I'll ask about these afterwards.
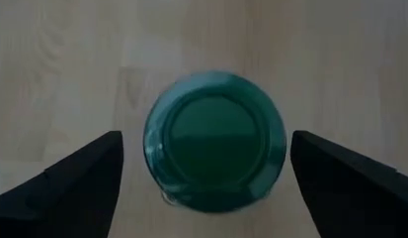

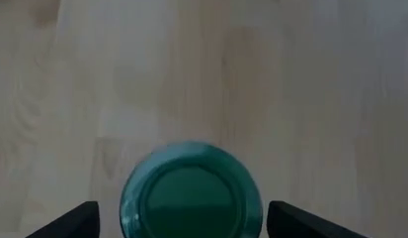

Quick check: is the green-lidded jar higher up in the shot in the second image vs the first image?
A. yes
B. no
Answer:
B
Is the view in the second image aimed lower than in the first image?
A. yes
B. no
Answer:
B
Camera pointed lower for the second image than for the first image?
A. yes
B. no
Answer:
B
